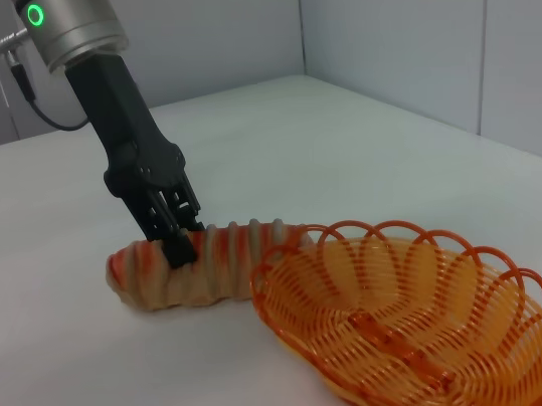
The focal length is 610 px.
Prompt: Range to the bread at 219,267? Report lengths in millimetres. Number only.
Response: 435

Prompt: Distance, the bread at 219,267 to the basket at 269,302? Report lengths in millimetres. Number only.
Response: 61

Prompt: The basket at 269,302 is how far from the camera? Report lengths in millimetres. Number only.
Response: 388

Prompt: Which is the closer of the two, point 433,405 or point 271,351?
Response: point 433,405

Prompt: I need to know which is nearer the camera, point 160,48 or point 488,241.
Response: point 488,241

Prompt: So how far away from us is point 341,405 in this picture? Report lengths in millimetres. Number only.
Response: 342

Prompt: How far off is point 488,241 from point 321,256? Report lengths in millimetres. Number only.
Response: 147

